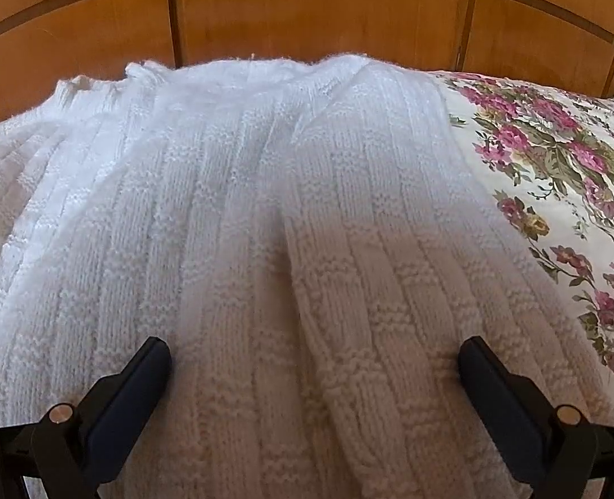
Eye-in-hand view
**Question:** For the surface at (63, 224) and the surface at (490, 185), whose distance to the camera is larger? Answer in a sentence.
**Answer:** The surface at (490, 185) is further.

**Question:** Now find how far the surface at (202, 277) is from the surface at (63, 224). Tell me briefly.
**Answer:** ~9.9 cm

**Question:** I wonder if the surface at (196, 484) is further away from the camera than the surface at (509, 64). True or false?
**Answer:** False.

**Question:** please estimate depth for the surface at (202, 277)
Answer in a sentence.
**Answer:** I'd say 12.3 cm.

**Question:** The surface at (79, 194) from the surface at (370, 370), distance? Tell me briefly.
**Answer:** approx 17.9 cm

**Question:** How much farther than the surface at (370, 370) is the surface at (79, 194) from the camera? Answer in a sentence.
**Answer:** The gap is 7.1 cm.

